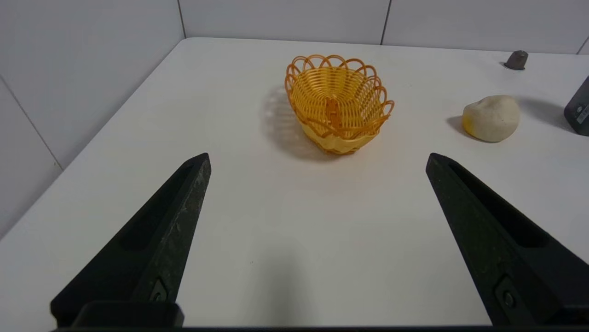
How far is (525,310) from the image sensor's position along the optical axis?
7.1 centimetres

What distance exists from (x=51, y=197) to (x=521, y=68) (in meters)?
0.719

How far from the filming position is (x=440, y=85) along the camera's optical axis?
0.472 m

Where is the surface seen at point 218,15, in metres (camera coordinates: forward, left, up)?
(0.584, 0.150, 0.301)

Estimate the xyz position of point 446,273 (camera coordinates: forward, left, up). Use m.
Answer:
(0.234, -0.121, -0.084)

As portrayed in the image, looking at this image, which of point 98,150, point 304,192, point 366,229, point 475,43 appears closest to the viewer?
point 366,229

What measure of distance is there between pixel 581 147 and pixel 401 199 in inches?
10.23

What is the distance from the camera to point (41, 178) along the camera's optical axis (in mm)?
302

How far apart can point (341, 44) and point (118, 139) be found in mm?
439

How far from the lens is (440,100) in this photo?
1.434 ft

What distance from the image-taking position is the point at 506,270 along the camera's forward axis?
77mm

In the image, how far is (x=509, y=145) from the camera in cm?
35.9

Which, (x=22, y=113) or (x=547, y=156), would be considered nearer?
(x=22, y=113)

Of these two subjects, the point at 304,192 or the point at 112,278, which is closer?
the point at 112,278

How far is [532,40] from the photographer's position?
583mm

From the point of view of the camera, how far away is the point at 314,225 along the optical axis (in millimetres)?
267

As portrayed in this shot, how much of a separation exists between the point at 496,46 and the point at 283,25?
431 millimetres

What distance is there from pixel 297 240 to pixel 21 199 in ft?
0.882

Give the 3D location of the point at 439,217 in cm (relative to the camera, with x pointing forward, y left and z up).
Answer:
(27.5, -13.6, -4.6)

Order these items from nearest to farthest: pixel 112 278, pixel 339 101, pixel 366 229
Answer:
pixel 112 278 < pixel 366 229 < pixel 339 101

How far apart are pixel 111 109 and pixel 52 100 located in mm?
95

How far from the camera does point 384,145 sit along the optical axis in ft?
1.159

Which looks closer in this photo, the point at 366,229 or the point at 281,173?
the point at 366,229
